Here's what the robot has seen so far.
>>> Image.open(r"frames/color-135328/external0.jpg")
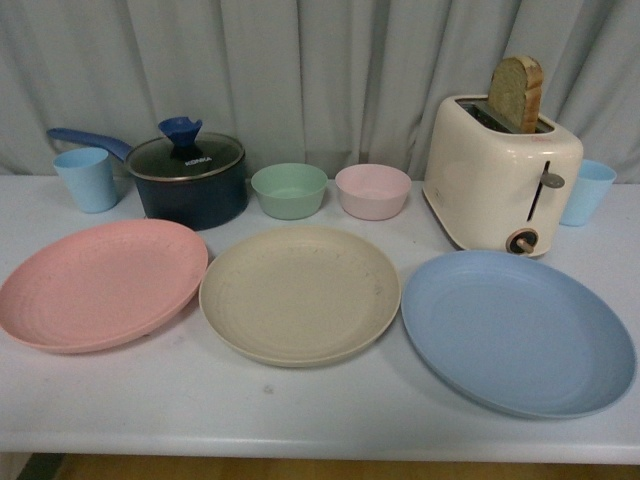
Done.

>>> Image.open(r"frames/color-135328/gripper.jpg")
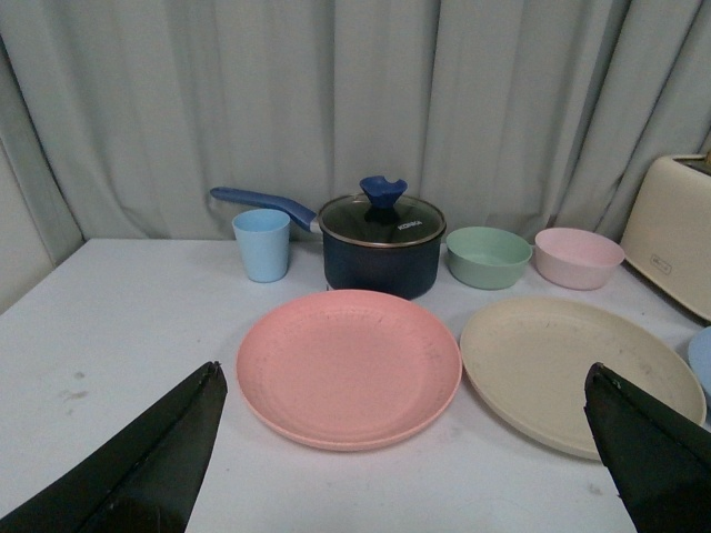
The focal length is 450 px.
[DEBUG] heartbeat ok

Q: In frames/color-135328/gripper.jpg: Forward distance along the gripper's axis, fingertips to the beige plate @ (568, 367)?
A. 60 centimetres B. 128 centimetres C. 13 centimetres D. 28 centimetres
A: D
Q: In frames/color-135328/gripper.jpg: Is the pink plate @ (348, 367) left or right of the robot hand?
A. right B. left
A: B
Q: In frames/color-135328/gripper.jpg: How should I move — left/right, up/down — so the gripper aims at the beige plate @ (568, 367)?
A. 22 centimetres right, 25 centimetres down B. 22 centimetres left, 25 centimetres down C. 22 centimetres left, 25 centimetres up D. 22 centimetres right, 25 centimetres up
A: A
